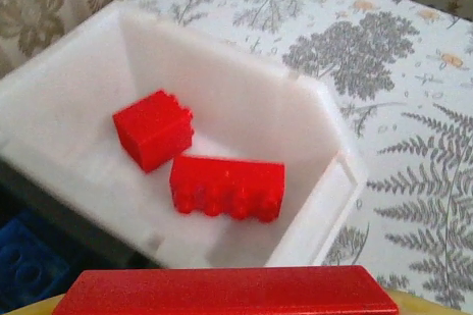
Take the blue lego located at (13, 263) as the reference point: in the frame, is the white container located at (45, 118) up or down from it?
up
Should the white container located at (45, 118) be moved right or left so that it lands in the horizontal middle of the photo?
right
